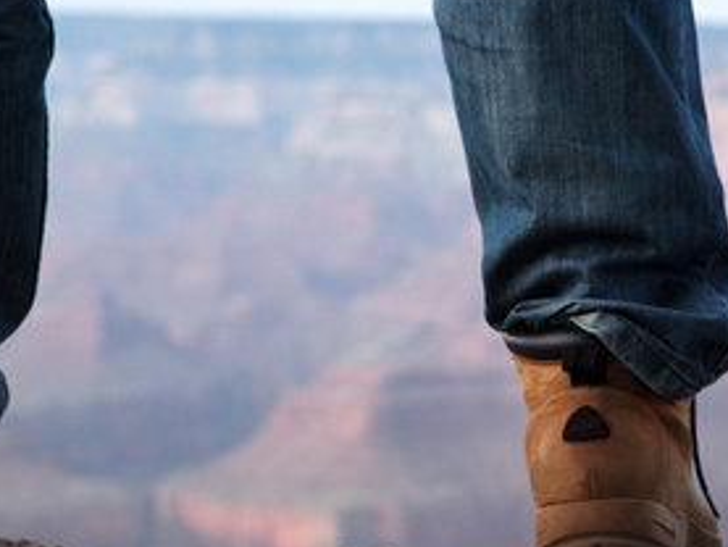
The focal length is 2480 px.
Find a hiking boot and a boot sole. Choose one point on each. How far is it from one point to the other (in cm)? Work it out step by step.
Hiking boot: pixel (611, 466), depth ≈ 109.0 cm
Boot sole: pixel (618, 540), depth ≈ 109.7 cm
Gap across the image ≈ 3.3 cm
Depth gap = 109.7 - 109.0 = 0.7 cm
Straight-line distance = √(gap across the image² + depth gap²) = √(3.3² + 0.7²) = 3.4 cm
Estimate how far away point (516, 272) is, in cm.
110.0
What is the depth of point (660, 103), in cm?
107.7
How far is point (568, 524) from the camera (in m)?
1.098
